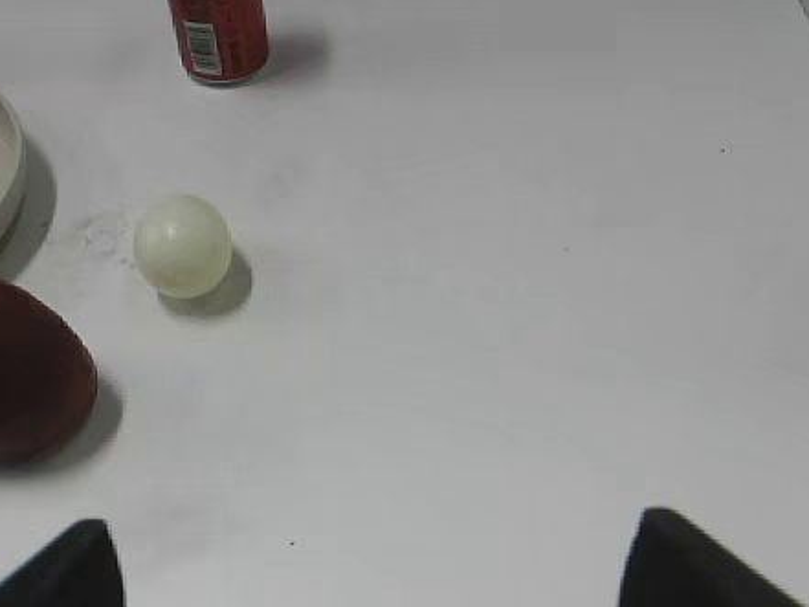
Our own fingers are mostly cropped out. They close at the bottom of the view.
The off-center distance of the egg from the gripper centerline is 3.2 inches left.
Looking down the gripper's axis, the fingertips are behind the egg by 12.0 inches.
